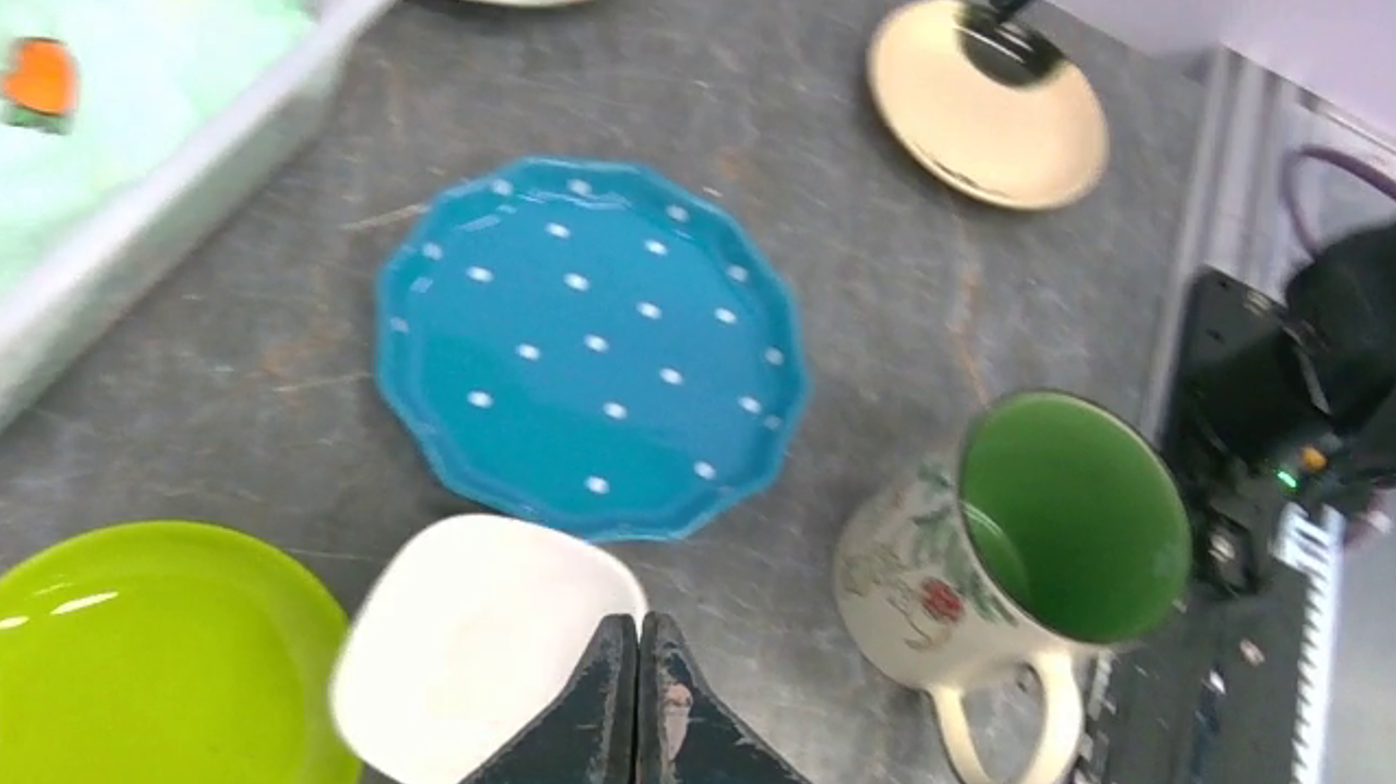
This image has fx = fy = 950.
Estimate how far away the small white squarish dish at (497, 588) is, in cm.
33.8
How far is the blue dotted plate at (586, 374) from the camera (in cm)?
42.2
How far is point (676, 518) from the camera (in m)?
0.410
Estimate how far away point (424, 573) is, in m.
0.348
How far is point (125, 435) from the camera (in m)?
0.382
